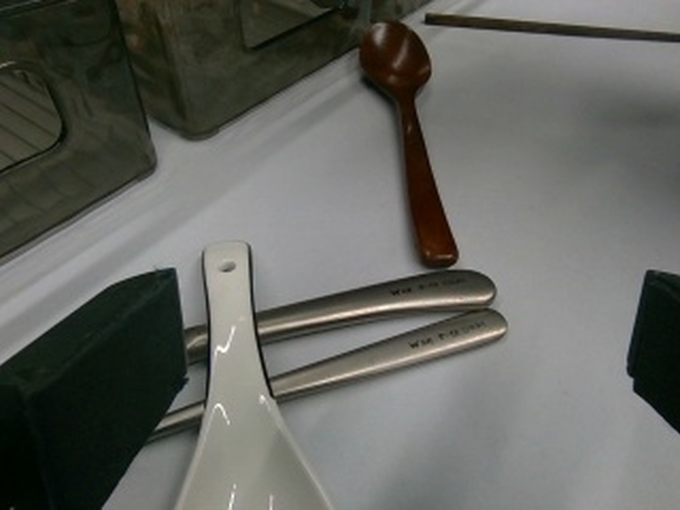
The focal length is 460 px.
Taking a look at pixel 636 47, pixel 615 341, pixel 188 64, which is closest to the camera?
pixel 615 341

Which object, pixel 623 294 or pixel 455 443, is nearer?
pixel 455 443

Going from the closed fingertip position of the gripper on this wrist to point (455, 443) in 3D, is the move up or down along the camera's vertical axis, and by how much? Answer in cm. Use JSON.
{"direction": "down", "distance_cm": 4.9}

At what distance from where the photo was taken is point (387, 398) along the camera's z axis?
0.146 metres

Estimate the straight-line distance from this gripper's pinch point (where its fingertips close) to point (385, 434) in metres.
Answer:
0.053

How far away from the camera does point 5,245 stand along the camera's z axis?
168 mm

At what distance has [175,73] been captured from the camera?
0.196m

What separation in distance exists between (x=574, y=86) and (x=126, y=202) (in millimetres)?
271

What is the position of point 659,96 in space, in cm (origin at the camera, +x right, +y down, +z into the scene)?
(20.7, -10.3, 28.5)

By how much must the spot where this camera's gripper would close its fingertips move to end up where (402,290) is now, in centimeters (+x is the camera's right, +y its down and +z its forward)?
(0.7, 0.5, 5.2)

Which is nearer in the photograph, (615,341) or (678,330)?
(678,330)

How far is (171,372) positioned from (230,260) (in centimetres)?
8.4

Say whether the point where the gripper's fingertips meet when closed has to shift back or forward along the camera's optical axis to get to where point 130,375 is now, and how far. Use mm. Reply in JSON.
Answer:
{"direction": "back", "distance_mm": 41}

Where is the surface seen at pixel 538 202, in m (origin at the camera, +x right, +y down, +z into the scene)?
(0.094, -0.025, 0.212)

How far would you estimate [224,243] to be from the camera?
0.174 metres

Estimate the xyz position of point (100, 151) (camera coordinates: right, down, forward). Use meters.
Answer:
(-0.091, -0.039, 0.180)

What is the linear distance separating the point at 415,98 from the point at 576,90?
120 millimetres

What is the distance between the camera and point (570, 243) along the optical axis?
196mm

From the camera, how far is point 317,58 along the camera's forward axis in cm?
26.4

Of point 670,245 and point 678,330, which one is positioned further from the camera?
point 670,245

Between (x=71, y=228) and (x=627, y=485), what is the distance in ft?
0.697

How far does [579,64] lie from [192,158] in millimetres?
264

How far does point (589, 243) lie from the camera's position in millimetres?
196

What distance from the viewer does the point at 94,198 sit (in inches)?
7.42

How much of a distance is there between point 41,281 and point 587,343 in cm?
19.7

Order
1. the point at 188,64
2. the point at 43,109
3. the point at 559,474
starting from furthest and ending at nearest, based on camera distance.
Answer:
the point at 43,109 → the point at 188,64 → the point at 559,474

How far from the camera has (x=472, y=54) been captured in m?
0.306
